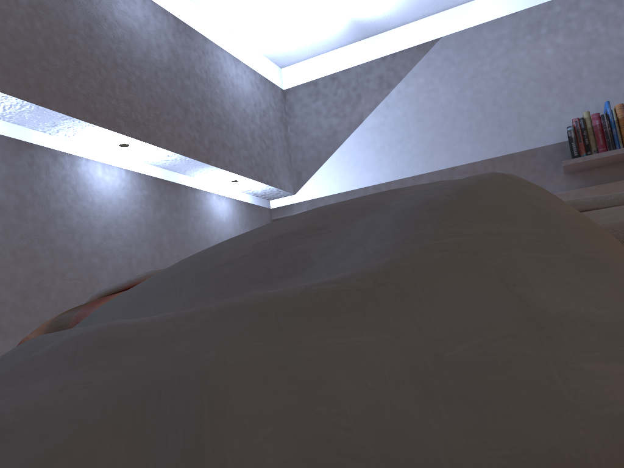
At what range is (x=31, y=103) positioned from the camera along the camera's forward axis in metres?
2.10

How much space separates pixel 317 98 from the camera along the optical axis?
402 cm

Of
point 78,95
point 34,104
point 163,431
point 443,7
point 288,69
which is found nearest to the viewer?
point 163,431

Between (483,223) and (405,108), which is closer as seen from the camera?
(483,223)

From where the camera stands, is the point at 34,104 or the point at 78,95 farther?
the point at 78,95

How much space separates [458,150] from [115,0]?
2.18 meters

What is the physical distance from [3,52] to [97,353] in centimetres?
220

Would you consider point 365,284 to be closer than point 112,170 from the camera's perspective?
Yes

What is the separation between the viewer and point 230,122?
3.38 m

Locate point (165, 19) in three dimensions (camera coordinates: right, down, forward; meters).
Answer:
(-0.81, -1.18, 2.97)

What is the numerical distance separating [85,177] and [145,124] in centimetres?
39

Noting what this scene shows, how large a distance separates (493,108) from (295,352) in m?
3.50

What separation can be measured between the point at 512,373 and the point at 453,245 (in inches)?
3.2

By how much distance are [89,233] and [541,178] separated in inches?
101

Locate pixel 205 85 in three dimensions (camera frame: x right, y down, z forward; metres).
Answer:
(-0.63, -0.88, 3.20)

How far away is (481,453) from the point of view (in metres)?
0.21

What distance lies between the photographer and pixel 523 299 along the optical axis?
0.88ft

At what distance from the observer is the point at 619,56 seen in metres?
3.14

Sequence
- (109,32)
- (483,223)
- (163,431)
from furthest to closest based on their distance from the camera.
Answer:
(109,32)
(483,223)
(163,431)

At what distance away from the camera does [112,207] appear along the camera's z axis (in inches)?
105

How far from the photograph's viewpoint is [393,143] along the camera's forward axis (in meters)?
3.71

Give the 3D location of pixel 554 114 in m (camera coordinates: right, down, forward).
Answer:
(1.46, -0.72, 3.27)

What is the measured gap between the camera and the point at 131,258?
273 cm
